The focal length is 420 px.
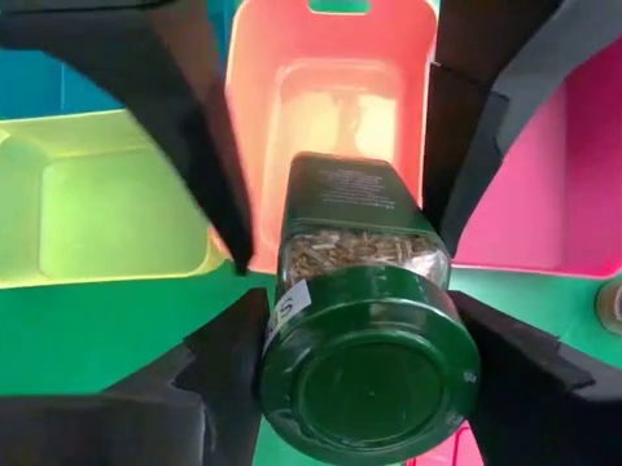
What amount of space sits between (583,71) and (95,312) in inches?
17.58

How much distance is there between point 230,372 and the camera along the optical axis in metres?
0.071

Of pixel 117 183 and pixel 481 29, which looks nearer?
pixel 481 29

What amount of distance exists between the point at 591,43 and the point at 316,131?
0.961ft

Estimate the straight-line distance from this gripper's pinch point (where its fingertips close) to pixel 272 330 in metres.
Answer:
0.032

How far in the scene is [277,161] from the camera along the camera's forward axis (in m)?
0.362

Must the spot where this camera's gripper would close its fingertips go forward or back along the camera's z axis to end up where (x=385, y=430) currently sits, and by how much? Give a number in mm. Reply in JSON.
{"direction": "back", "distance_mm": 23}

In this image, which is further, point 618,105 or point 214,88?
point 618,105

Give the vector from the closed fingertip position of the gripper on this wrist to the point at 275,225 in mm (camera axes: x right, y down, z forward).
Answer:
(-41, -25, 245)

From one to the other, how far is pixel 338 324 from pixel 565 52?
0.225 feet

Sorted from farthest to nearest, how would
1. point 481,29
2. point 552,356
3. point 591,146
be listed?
point 591,146
point 481,29
point 552,356

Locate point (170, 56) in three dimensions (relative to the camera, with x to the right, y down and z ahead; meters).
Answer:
(-0.025, -0.031, 0.074)

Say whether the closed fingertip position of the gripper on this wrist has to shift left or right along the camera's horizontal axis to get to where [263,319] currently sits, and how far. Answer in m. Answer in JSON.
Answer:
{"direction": "left", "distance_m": 0.022}

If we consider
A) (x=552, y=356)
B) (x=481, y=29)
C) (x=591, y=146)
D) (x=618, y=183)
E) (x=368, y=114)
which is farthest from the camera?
(x=368, y=114)

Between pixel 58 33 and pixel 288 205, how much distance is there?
0.065m

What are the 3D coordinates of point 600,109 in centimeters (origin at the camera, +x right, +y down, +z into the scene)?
(21.2, -9.1, 30.4)

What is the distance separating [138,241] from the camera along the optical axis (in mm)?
364

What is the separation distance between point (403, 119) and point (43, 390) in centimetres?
38.3

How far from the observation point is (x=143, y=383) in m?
0.060

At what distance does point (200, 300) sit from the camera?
35.3 centimetres

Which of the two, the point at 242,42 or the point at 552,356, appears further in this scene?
the point at 242,42

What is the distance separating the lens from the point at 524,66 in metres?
0.085

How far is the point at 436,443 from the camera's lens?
0.089m

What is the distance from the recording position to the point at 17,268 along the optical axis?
359 millimetres

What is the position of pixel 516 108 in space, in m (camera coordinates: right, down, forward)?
(0.046, -0.028, 0.094)

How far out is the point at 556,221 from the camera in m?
0.333

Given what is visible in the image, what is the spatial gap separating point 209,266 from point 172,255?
0.059 metres
